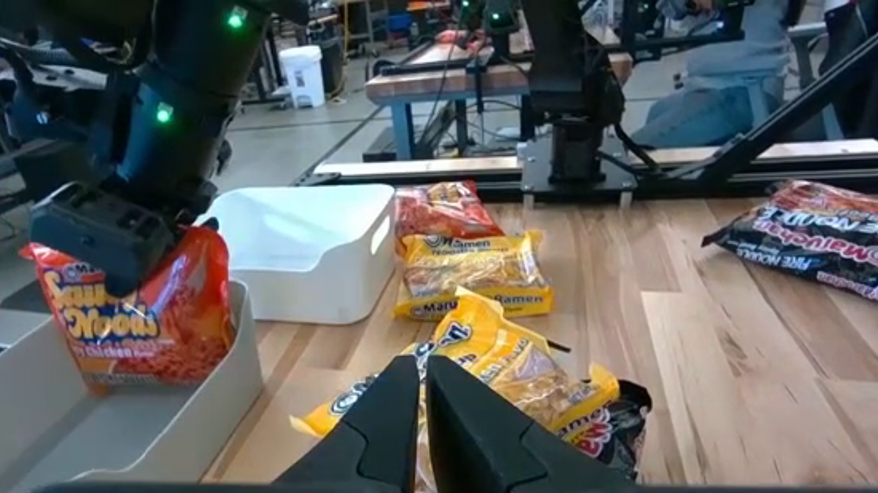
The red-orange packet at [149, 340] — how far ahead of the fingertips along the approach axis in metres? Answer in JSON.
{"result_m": 0.225}

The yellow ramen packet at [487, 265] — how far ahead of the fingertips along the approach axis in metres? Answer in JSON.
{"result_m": 0.326}

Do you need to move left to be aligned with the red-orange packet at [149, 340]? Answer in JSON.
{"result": true}

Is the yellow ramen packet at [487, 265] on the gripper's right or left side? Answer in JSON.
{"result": "right"}

